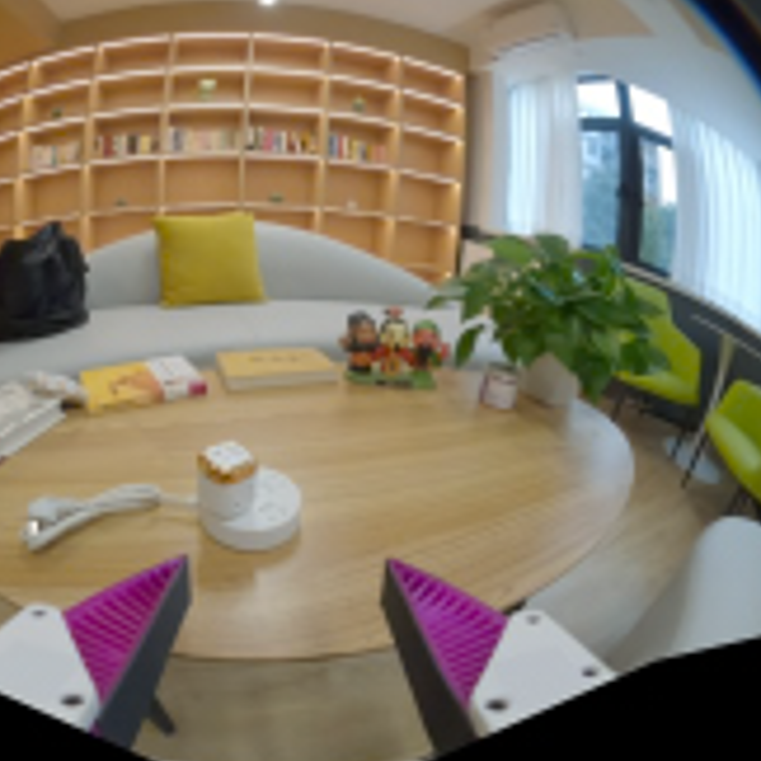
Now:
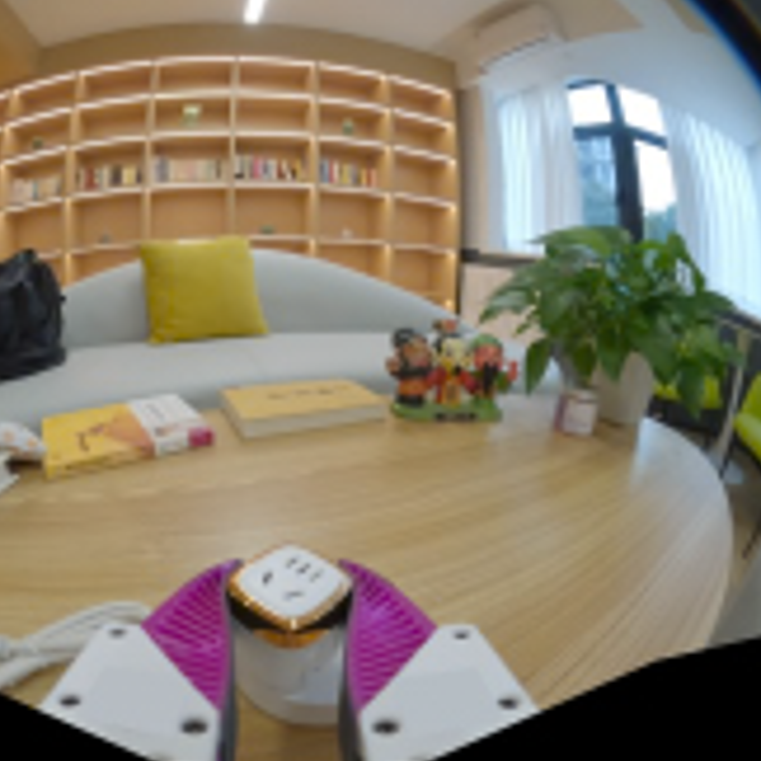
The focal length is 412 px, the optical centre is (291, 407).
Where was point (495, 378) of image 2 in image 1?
[429, 356]
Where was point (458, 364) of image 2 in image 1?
[397, 343]
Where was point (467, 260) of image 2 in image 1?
[467, 236]
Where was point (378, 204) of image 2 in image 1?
[384, 178]
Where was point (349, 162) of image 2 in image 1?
[359, 137]
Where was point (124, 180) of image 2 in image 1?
[140, 148]
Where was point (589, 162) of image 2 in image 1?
[594, 154]
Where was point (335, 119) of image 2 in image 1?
[347, 96]
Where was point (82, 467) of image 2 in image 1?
[114, 407]
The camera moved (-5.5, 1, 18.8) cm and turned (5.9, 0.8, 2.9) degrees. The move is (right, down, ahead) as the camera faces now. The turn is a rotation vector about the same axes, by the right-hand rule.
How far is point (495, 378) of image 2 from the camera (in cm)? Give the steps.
Same point in image 1: (429, 356)
Lens distortion: too large to triangulate
Depth ≈ 54.9 cm
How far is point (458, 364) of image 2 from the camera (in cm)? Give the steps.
Same point in image 1: (397, 343)
Lens distortion: too large to triangulate
Depth ≈ 54.6 cm
